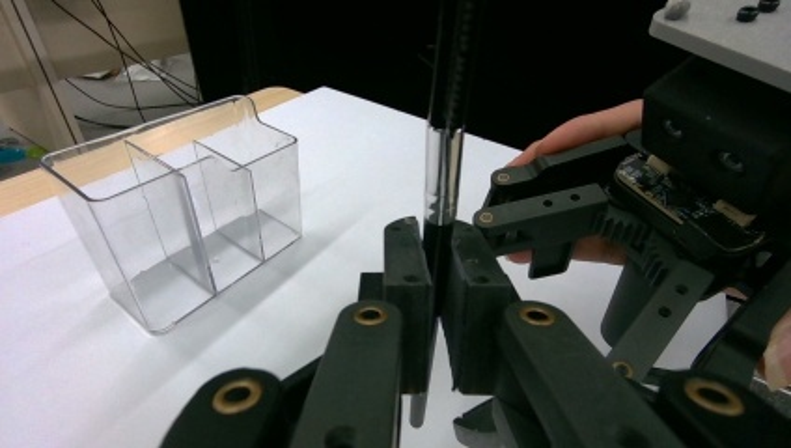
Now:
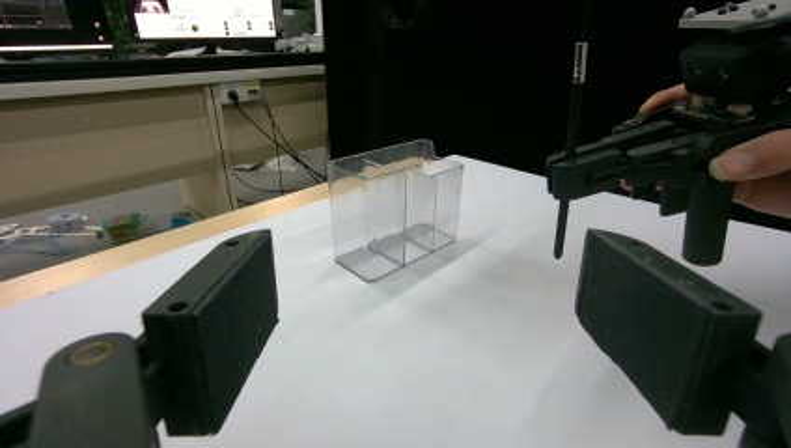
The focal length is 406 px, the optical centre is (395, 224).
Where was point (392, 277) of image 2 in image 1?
[196, 318]
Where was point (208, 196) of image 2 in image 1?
[36, 120]
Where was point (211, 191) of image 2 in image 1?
[38, 113]
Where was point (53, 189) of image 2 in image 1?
out of view
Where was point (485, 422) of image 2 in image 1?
out of view
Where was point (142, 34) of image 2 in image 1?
out of view
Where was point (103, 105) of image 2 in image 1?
out of view
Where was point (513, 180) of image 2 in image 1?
[393, 127]
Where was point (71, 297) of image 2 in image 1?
out of view
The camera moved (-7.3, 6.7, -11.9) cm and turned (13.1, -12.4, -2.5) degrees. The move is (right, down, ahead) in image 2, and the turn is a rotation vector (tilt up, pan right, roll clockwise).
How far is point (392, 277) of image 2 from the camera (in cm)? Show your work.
Same point in image 1: (196, 318)
Lens distortion: small
Without the rotation = (196, 318) rotated by (-13.1, 12.4, 2.5) degrees = (280, 404)
Disparity in y = 404 − 277 = 127 px
Pixels from centre = 404 − 224 = 180 px
Depth = (focal length × move down − pixels from centre × move ahead) ÷ disparity = (406 × 6.7 − 180 × (-11.9)) ÷ 127 = (2720.2 − (-2142)) ÷ 127 = 4862.2 ÷ 127 = 38.3 cm
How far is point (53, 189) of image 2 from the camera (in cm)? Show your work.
Same point in image 1: out of view, so can't triangulate
Depth by eye ≈ 130.2 cm
